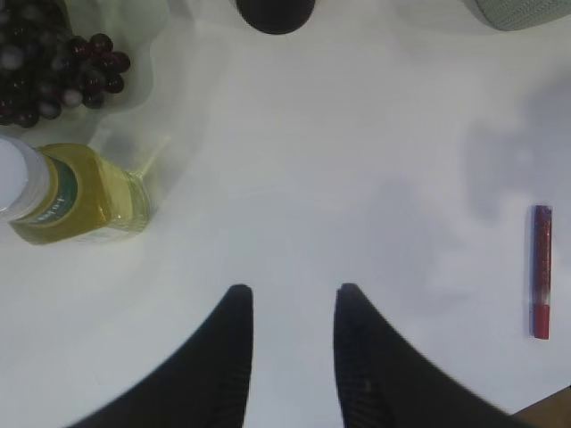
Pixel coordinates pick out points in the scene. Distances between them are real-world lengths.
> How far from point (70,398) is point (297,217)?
About 10.0 inches
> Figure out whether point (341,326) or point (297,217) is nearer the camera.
Point (341,326)
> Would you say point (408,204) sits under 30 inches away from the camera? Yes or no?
Yes
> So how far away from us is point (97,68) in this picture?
About 14.9 inches
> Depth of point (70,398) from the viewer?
About 15.1 inches
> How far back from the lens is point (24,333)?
About 15.2 inches
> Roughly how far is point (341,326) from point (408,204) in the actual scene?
About 13.6 inches
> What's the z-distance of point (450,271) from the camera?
About 16.9 inches
